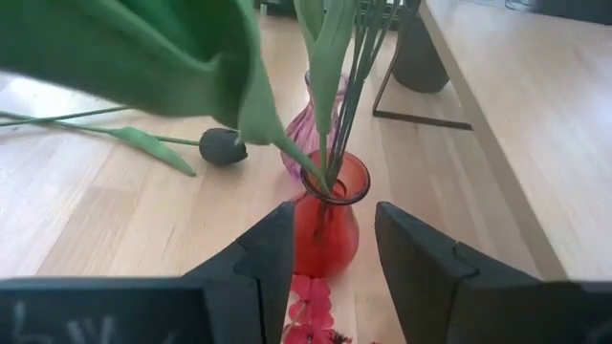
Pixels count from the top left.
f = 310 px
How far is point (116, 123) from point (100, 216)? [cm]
11.3 centimeters

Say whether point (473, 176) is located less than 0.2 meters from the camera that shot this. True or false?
false

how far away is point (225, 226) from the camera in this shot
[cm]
26.2 centimeters

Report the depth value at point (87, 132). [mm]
308 millimeters

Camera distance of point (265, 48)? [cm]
46.2 centimeters

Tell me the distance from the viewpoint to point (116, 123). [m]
0.321 meters

